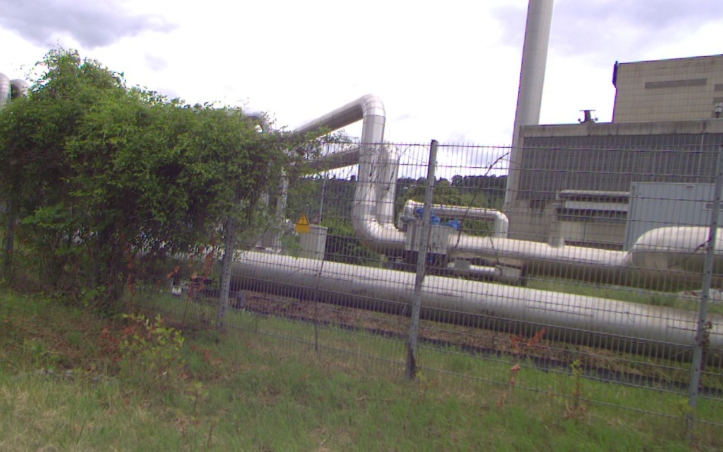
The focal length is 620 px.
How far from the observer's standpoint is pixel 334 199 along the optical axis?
7.01 metres

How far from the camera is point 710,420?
6264 millimetres

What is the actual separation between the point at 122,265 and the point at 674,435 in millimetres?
6892

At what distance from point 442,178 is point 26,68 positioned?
683 cm

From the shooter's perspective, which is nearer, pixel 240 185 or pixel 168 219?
pixel 240 185

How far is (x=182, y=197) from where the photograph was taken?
7.43 meters

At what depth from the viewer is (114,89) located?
31.2 feet

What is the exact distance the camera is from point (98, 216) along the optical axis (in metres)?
8.91

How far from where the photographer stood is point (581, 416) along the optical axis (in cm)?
572

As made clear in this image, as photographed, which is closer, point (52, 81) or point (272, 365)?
point (272, 365)

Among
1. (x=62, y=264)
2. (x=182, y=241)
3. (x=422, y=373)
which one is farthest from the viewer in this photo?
(x=62, y=264)

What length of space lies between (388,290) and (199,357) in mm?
4744

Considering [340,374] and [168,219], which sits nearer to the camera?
[340,374]

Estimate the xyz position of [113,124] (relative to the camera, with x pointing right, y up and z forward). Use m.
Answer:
(-3.13, 1.24, 7.69)

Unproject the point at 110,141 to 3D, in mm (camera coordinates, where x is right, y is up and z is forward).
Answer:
(-3049, 988, 7381)

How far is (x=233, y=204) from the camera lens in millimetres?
7502

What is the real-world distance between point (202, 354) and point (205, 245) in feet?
5.44

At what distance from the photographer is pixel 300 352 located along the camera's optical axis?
7108mm

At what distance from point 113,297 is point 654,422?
6.79 m

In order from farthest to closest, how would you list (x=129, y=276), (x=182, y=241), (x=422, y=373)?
(x=129, y=276) → (x=182, y=241) → (x=422, y=373)

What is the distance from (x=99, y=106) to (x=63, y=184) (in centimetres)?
181

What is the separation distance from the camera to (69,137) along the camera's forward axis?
928 cm

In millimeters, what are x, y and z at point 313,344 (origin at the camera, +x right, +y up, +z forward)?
(-580, -1364, 7337)
